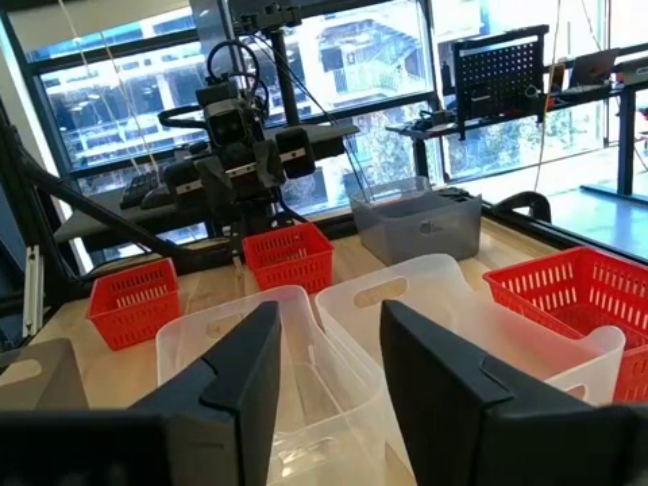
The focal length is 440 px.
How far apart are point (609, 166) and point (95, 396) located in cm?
393.7

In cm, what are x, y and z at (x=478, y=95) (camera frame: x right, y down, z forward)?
(71.8, -69.2, 212.2)

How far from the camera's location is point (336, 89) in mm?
3001

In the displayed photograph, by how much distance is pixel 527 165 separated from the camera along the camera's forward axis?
3.35m

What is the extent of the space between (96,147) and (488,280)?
2.79 m

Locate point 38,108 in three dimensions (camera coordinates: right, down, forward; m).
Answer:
(-1.686, -0.793, 2.456)

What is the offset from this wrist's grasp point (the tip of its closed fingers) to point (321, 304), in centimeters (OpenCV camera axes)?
(-0.4, 3.6, 28.5)

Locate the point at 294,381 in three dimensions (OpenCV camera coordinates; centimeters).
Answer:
(-2.7, 12.3, 39.2)

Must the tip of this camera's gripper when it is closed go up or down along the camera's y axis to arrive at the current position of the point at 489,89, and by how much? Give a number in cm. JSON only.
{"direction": "up", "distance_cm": 73.8}

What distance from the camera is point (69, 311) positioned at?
2.222 feet

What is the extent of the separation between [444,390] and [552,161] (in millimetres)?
3766

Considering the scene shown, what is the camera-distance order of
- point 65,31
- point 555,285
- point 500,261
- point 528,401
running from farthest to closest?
point 65,31 → point 500,261 → point 555,285 → point 528,401

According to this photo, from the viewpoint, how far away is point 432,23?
297.7cm

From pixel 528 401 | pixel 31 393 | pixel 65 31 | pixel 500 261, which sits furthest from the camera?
pixel 65 31

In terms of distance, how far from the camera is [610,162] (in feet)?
11.43

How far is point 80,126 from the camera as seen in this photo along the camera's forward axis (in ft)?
8.47

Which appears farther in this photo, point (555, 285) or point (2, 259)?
point (2, 259)

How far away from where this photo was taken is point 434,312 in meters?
0.43

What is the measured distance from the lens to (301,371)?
0.40 metres

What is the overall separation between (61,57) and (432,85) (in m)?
2.38

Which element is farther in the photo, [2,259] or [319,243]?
[2,259]

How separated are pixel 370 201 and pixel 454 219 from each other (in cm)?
16.3

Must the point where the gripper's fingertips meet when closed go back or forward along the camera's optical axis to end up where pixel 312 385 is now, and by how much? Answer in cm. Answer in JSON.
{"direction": "forward", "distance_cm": 27.6}

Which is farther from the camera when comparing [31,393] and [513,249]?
[513,249]

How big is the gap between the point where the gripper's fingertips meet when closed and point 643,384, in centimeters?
30.2

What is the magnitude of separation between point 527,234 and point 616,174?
341.6 cm

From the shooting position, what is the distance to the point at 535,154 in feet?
10.95
